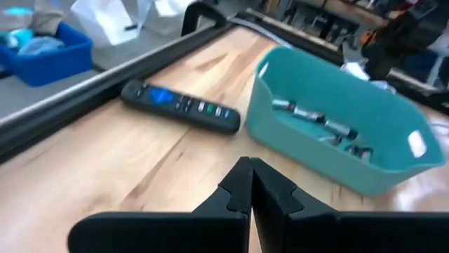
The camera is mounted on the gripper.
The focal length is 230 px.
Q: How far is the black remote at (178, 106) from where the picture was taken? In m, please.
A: 0.256 m
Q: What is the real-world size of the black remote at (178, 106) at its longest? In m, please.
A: 0.137 m
